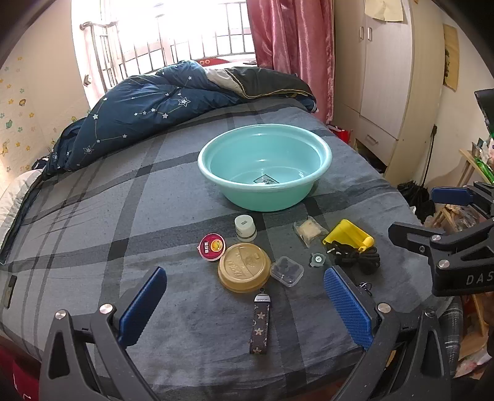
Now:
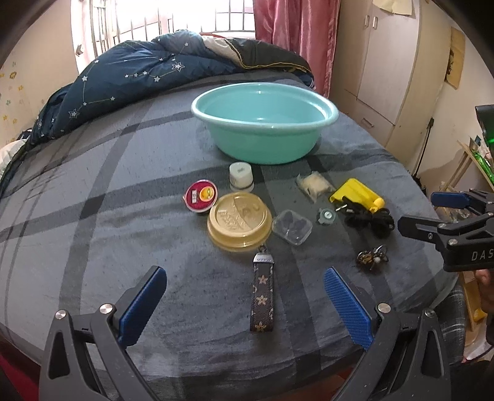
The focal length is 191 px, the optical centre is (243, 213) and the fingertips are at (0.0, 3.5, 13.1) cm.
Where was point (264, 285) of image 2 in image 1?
[261, 320]
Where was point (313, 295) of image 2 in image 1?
[302, 327]
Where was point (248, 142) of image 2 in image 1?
[250, 196]
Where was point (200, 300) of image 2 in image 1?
[213, 330]
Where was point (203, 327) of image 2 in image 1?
[215, 350]
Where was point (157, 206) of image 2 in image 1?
[176, 253]
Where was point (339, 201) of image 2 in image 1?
[330, 244]
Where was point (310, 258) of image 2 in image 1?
[300, 297]
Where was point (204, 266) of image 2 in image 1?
[216, 305]
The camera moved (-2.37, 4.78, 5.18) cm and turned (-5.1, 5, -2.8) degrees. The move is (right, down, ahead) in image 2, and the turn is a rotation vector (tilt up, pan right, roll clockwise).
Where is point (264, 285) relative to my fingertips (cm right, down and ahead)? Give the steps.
Same point in image 1: (261, 320)
Lens distortion: noticeable, but triangulation still works here
Corrected for the turn = (261, 320) rotated by (5.1, -5, 2.8) degrees = (239, 299)
Disparity in x = 239 - 264 = -25 px
Pixels from centre = 239 - 243 = -4 px
Depth = (focal length * move right - pixels from centre * move ahead) / disparity = (191 * (-2.37) - (-4) * 5.18) / (-25) = (-452.67 - (-20.72)) / (-25) = -431.95 / (-25) = 17.3 cm
Right of the camera: about 2.0 cm
Down from the camera: about 6.9 cm
Offset = (right, down, depth) - fingertips = (2.0, 6.9, 17.3) - (0.0, 3.5, 13.1) = (2.0, 3.4, 4.2) cm
Between the fingers? no
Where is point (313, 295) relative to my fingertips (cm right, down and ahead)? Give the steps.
Same point in image 1: (302, 327)
Lens distortion: noticeable, but triangulation still works here
Corrected for the turn = (302, 327) rotated by (5.1, -5, 2.8) degrees = (277, 305)
Disparity in x = 277 - 313 = -36 px
Pixels from centre = 277 - 243 = 34 px
Depth = (focal length * move right - pixels from centre * move ahead) / disparity = (191 * (-2.37) - 34 * 5.18) / (-36) = (-452.67 - 176.12) / (-36) = -628.79 / (-36) = 17.5 cm
Right of the camera: about 7.3 cm
Down from the camera: about 8.6 cm
Offset = (right, down, depth) - fingertips = (7.3, 8.6, 17.5) - (0.0, 3.5, 13.1) = (7.3, 5.1, 4.4) cm
Between the fingers? no
